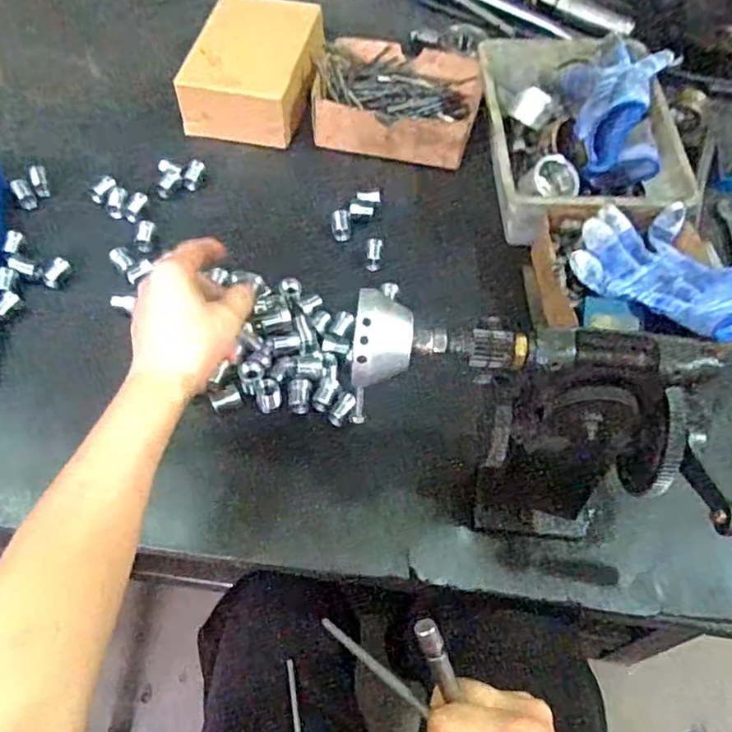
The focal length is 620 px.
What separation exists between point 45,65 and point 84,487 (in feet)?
2.23

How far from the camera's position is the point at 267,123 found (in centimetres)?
67.6

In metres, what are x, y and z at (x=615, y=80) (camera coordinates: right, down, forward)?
(0.232, -0.262, 0.641)

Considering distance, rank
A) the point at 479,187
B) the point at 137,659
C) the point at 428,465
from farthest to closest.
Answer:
1. the point at 137,659
2. the point at 479,187
3. the point at 428,465

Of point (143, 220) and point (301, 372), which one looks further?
point (143, 220)

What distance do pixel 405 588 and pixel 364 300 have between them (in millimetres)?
220

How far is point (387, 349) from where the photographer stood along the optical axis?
33.5cm

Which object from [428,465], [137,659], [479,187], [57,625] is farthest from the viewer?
[137,659]

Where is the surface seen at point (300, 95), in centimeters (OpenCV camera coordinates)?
(-7.4, -28.6, 71.5)

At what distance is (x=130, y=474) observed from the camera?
0.32 metres

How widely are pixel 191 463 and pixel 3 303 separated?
22.8 centimetres

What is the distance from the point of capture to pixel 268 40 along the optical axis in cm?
70.8

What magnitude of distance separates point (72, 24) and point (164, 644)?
88.7 centimetres

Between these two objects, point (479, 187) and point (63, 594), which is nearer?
point (63, 594)

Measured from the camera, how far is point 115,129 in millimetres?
699

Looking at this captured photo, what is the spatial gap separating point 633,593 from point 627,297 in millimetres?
250

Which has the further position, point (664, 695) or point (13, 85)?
point (664, 695)

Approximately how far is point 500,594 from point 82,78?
74.2 cm

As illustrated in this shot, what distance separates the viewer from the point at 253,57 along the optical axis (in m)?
0.69

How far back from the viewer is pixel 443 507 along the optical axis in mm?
464

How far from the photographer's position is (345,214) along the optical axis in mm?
632

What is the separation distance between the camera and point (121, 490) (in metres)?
0.32

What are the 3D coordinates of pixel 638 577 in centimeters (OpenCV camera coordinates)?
(20.1, 15.9, 45.0)
